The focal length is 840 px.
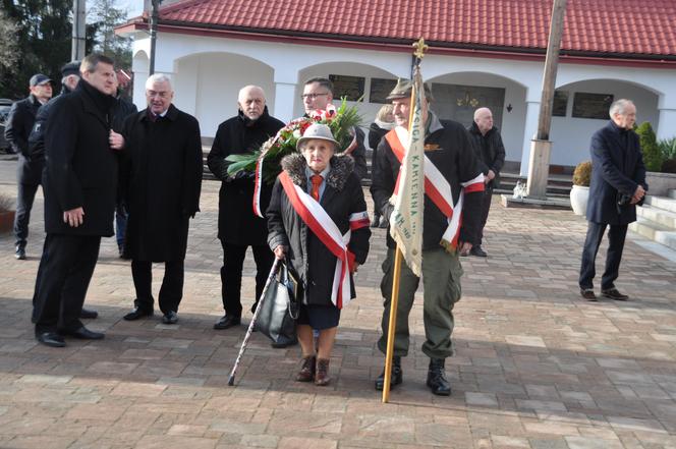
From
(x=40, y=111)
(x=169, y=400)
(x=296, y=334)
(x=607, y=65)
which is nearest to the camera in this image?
(x=169, y=400)

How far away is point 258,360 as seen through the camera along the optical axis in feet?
19.4

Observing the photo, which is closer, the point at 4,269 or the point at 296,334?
the point at 296,334

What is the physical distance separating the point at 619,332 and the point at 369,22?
18.4 meters

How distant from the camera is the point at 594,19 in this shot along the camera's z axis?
25188 mm

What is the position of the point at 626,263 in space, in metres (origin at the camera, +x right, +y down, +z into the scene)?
(3.79, 0.51, 11.02)

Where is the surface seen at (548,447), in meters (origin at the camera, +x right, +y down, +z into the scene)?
(1.12, 1.19, 4.48)

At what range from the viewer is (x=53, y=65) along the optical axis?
4319 cm

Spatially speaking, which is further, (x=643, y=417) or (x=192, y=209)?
(x=192, y=209)

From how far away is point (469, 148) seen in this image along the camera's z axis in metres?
5.29

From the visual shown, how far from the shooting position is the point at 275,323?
5320 millimetres

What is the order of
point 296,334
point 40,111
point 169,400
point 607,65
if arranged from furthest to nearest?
point 607,65 > point 40,111 > point 296,334 > point 169,400

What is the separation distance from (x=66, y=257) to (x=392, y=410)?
265cm

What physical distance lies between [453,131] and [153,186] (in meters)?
2.56

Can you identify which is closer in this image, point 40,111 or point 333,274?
point 333,274

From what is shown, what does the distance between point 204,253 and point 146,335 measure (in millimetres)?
3860

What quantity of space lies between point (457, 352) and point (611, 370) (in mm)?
1115

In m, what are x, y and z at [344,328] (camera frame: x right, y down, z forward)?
(0.05, 0.86, 6.91)

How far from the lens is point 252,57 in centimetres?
2362

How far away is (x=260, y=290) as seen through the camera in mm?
6910

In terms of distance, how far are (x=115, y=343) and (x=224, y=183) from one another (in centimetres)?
149

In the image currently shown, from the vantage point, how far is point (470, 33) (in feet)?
78.9

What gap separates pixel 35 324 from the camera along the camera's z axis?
616 cm
